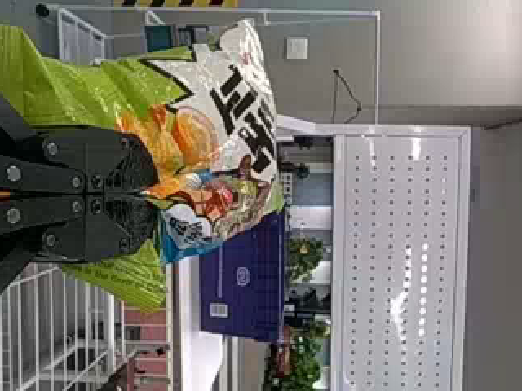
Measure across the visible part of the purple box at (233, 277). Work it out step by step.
Physical size ≈ 32.8 cm
Endpoints: (201, 277), (283, 277)
Apparent size = 283 − 201 = 82 px
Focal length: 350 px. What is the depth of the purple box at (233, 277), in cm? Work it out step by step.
Distance from the camera = focal length × physical size / apparent size = 350 × 32.8 / 82 = 140.0 cm
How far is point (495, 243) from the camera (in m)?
2.649
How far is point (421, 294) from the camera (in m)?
0.509
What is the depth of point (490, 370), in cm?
269.8
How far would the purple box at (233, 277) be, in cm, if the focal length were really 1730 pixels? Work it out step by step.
Distance from the camera = focal length × physical size / apparent size = 1730 × 32.8 / 82 = 692.0 cm
